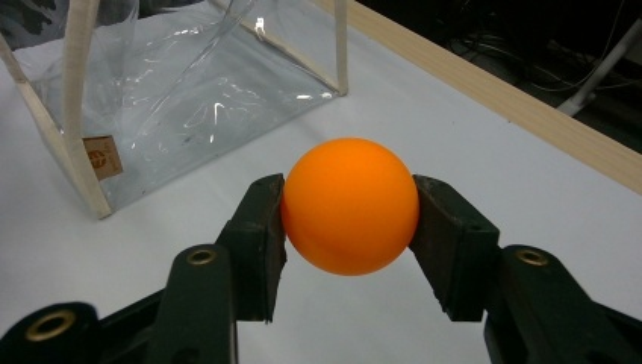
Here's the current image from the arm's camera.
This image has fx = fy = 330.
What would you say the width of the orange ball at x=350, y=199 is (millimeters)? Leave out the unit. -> 36
